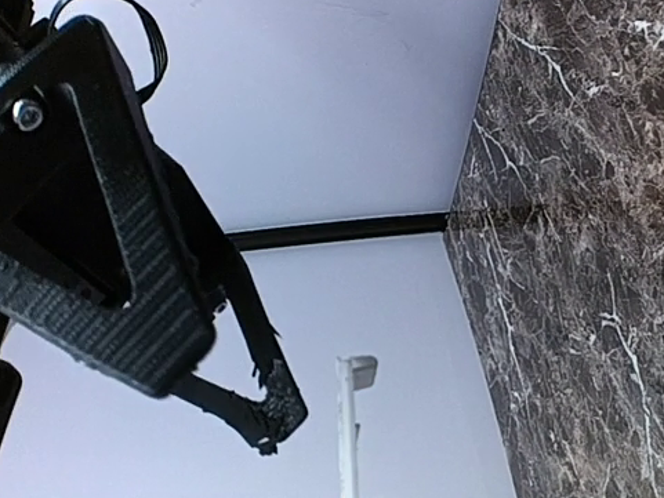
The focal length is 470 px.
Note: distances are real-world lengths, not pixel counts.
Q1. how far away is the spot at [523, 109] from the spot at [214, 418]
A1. 66.2 centimeters.

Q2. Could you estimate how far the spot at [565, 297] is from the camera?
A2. 47.3 centimeters.

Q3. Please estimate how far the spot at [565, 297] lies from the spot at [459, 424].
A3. 35.0 centimeters.

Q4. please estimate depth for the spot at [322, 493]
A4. 66.8 centimeters.

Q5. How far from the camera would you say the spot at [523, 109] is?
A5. 52.2 centimeters.

